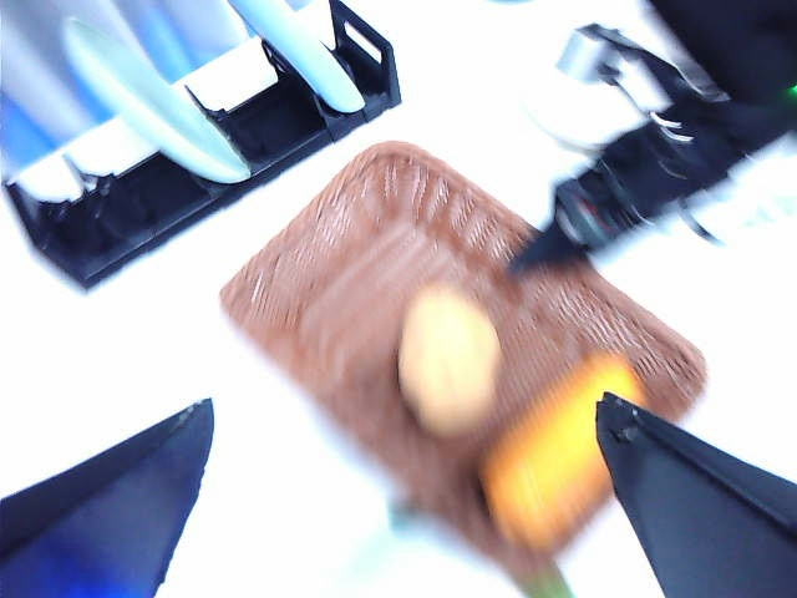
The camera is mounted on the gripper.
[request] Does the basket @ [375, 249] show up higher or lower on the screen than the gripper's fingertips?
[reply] Higher.
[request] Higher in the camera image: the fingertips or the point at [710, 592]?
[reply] The fingertips.
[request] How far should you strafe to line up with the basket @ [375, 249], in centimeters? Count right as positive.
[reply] -3.1
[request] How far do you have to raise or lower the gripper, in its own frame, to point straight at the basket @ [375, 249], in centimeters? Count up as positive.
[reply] -7.2
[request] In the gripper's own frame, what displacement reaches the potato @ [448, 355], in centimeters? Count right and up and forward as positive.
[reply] [+3.0, -11.1, +25.6]
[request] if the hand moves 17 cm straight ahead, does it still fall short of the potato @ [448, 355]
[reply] Yes.
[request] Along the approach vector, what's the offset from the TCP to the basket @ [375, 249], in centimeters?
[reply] 40.6
